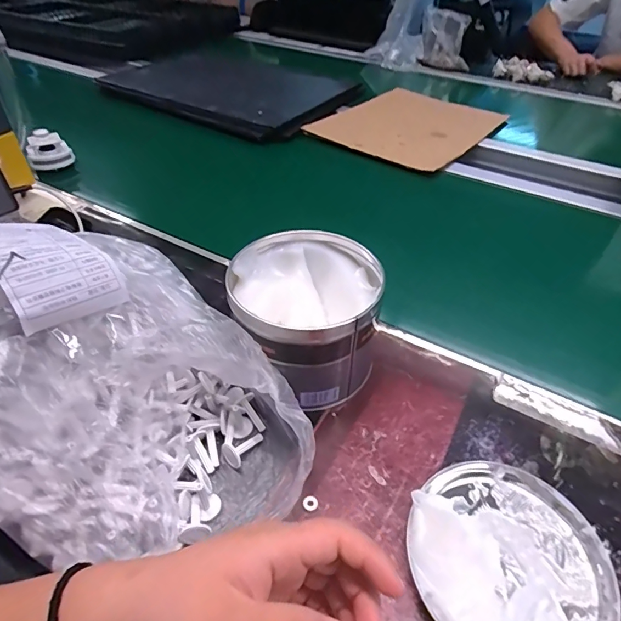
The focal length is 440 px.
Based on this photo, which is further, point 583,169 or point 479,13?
point 479,13

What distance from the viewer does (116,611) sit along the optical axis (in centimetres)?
19.3

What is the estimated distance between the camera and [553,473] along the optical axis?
13.46 inches

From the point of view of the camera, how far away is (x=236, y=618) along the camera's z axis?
0.178 meters

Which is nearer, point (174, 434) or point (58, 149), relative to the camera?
point (174, 434)

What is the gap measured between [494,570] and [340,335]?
181 mm

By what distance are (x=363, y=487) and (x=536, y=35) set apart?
61.41 inches

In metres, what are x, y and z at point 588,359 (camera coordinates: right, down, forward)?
(0.588, 0.103, 0.923)

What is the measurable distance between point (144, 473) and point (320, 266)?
0.224 m

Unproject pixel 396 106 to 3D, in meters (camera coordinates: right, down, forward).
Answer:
(0.188, -0.443, 0.950)

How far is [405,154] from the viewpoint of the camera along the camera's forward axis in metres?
0.755

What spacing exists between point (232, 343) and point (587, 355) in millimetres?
881

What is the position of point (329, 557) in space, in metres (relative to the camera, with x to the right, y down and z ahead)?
(0.009, 0.117, 0.206)

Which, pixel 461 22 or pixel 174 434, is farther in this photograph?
pixel 461 22

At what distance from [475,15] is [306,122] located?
79.2 centimetres

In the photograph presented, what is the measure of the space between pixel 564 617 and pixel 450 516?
8.7 centimetres

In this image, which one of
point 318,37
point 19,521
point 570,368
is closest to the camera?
point 19,521

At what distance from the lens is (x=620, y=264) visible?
69.9cm

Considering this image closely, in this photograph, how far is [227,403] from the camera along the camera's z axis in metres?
0.355

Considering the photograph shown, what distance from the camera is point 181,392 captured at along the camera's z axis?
0.355 m

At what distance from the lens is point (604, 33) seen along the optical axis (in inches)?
51.58

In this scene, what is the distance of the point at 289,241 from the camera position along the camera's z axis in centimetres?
40.1

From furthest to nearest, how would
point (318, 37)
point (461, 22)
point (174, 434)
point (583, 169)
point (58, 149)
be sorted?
1. point (318, 37)
2. point (461, 22)
3. point (583, 169)
4. point (58, 149)
5. point (174, 434)
